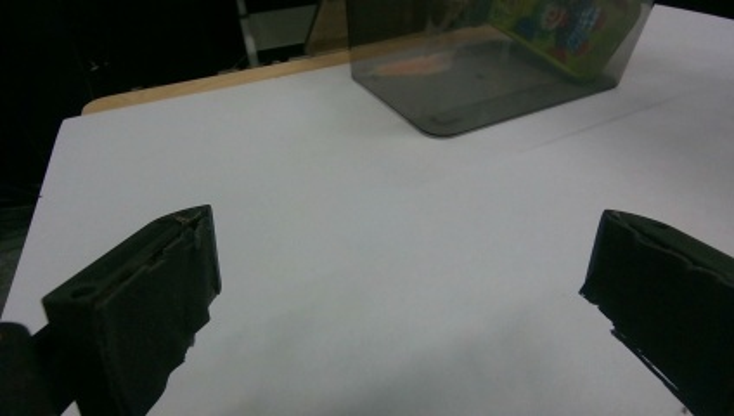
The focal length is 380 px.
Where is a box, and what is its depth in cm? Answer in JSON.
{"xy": [468, 63], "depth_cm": 25.9}
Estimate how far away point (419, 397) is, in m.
0.147
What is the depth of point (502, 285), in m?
0.188
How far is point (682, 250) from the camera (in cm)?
6.9
